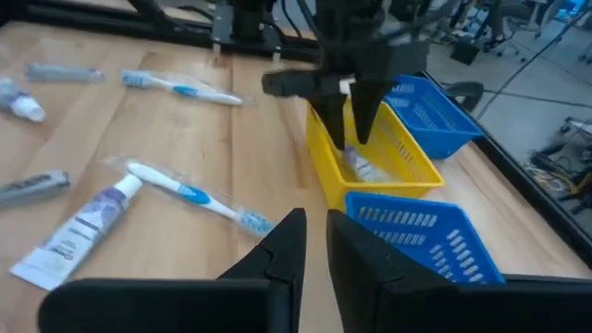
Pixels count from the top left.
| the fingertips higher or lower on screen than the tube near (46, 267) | Higher |
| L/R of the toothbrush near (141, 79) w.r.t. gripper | Left |
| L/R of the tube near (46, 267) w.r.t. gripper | Left |
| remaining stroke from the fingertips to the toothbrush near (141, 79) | 31.8 cm |
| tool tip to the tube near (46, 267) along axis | 7.4 cm |
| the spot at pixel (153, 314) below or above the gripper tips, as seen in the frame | Below |
